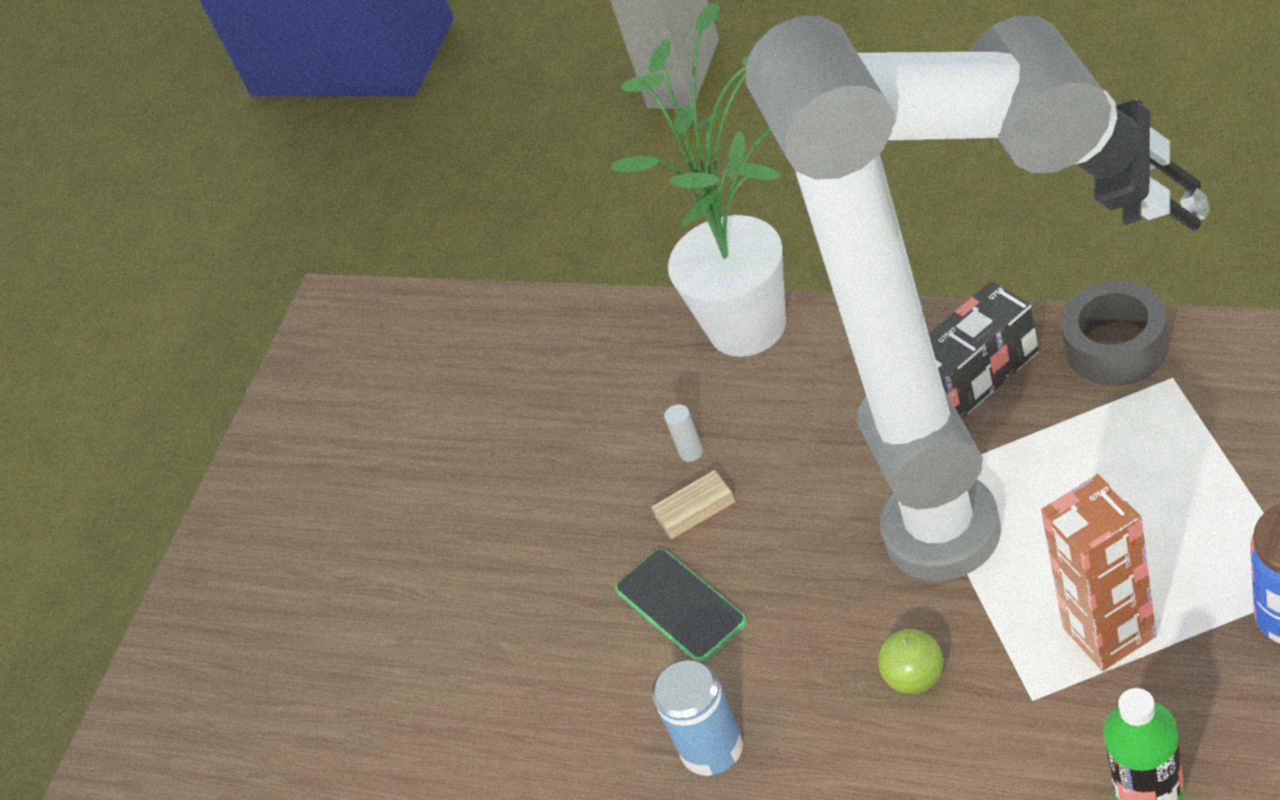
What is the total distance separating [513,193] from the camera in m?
3.73

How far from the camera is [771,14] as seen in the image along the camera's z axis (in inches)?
152.19

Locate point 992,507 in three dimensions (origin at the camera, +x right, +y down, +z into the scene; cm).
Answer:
(37.0, 11.3, 211.2)

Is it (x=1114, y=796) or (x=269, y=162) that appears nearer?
(x=1114, y=796)

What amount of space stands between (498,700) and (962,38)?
1955 mm

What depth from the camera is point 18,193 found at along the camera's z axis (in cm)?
412.6

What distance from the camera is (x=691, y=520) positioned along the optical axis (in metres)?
2.24

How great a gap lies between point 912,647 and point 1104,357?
1.372ft

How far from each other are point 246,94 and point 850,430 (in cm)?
224.1

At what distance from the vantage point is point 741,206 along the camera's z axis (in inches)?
139.58

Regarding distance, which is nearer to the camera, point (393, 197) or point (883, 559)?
point (883, 559)

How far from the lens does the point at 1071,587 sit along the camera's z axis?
193.3cm

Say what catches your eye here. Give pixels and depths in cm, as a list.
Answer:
- phone (681, 605): 216.9 cm
- box (1100, 571): 187.7 cm

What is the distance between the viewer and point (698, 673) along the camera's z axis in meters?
1.97

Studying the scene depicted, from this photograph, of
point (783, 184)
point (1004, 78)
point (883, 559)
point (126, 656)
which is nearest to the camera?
point (1004, 78)

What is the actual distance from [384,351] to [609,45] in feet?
5.05

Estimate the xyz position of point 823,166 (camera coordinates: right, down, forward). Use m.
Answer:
(0.152, -0.194, 1.670)

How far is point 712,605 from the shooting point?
2159 mm
